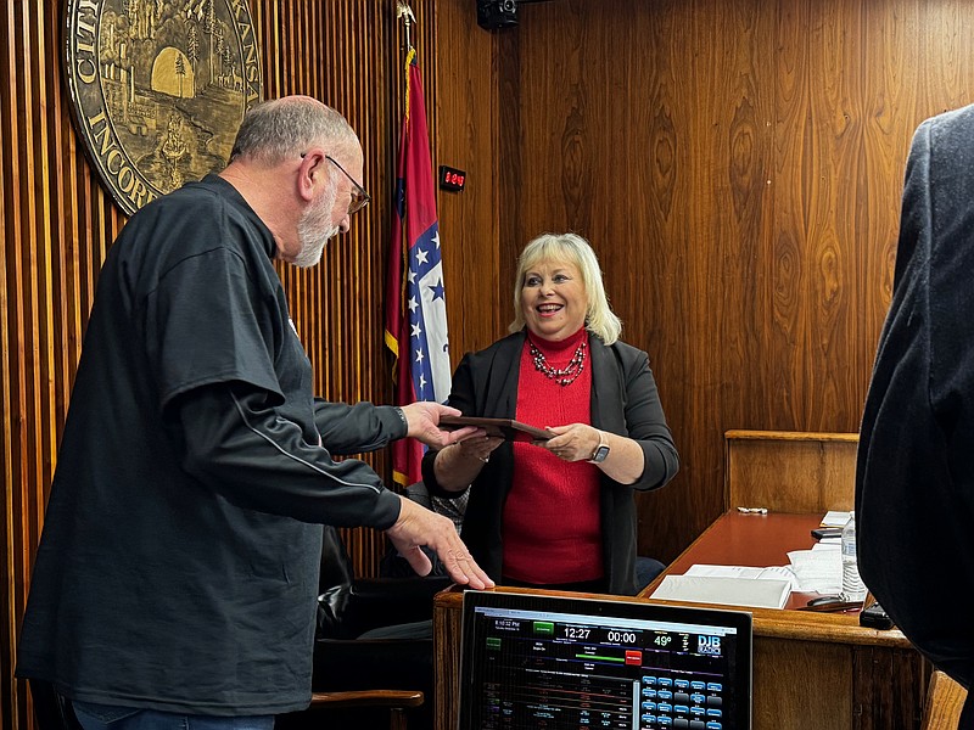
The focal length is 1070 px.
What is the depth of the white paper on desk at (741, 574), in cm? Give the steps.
Opposite edges: (689, 567), (797, 581)
Real span ≈ 30.4 cm
Span in pixels = √((797 − 689)² + (581 − 567)²) = 109 px
Distance = focal length × real span ÷ span in pixels = 1070 × 30.4 ÷ 109 = 298.4 cm
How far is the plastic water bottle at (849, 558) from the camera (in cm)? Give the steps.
Opposite edges: (853, 512), (853, 602)
Real span ≈ 19.2 cm
Span in pixels = 602 − 512 = 90 px
Distance = focal length × real span ÷ span in pixels = 1070 × 19.2 ÷ 90 = 228.3 cm
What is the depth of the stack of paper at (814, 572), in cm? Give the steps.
Opposite edges: (790, 567), (842, 568)
Real span ≈ 14.9 cm
Span in pixels = √((842 − 790)² + (568 − 567)²) = 52 px
Distance = focal length × real span ÷ span in pixels = 1070 × 14.9 ÷ 52 = 306.6 cm
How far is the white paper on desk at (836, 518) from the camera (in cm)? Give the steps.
Opposite edges: (820, 523), (853, 511)
Real span ≈ 13.0 cm
Span in pixels = √((853 − 820)² + (523 − 511)²) = 35 px
Distance = focal length × real span ÷ span in pixels = 1070 × 13.0 ÷ 35 = 397.4 cm
